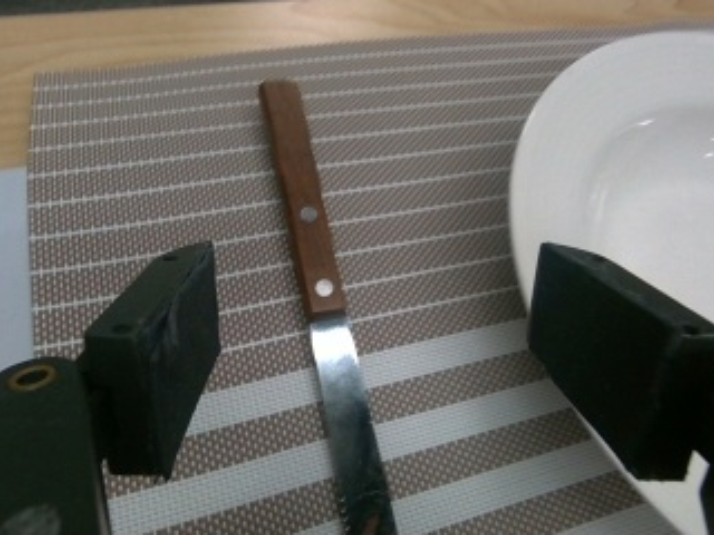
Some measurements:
> Quick one: depth of the point at (235,297)?
A) 164 millimetres B) 241 millimetres C) 353 millimetres D) 111 millimetres
A
> Find the distance between the point at (36,495) and the camera.
A) 48 millimetres B) 79 millimetres C) 29 millimetres
A
> Depth reading at the point at (505,502)?
A) 77 millimetres B) 38 millimetres C) 155 millimetres D) 312 millimetres
C
> camera to the point at (547,217) distance pls
A) 164 millimetres B) 98 millimetres C) 59 millimetres
A
> What's the depth of the point at (155,511) in this frame?
A) 67 millimetres B) 535 millimetres C) 134 millimetres D) 267 millimetres
C
